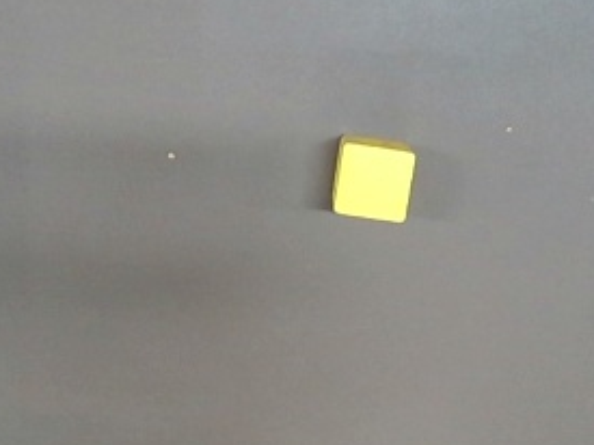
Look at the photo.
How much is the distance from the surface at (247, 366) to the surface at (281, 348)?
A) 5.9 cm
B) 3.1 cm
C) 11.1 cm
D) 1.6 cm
B
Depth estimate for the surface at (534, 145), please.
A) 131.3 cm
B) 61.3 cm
B
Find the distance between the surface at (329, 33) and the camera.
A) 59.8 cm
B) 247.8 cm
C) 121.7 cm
A
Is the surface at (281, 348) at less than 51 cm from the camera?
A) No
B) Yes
A
